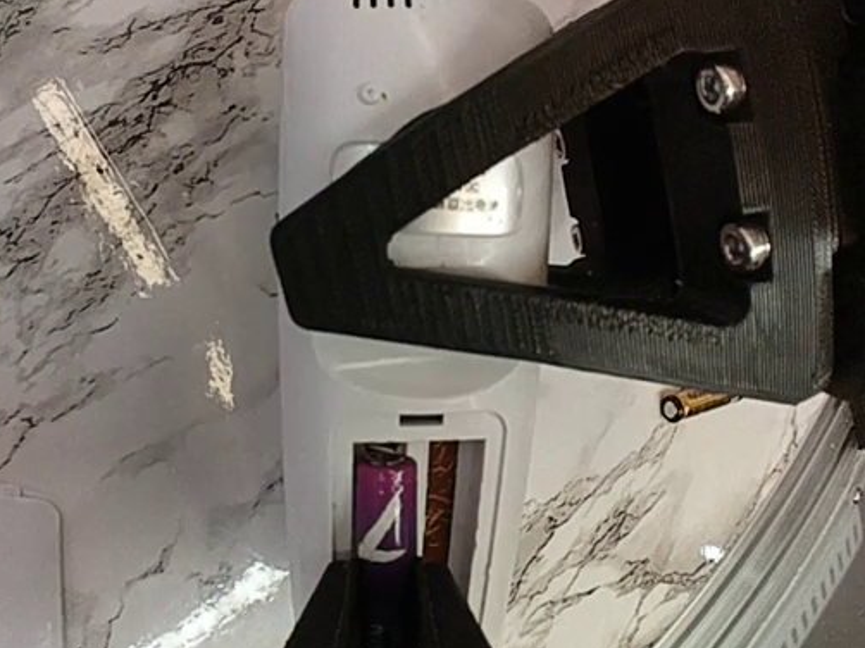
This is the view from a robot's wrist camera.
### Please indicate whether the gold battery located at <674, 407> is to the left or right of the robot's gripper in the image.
right

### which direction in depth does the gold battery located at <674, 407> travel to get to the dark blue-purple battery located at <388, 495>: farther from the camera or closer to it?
closer

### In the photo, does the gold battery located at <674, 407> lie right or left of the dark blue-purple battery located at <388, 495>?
right

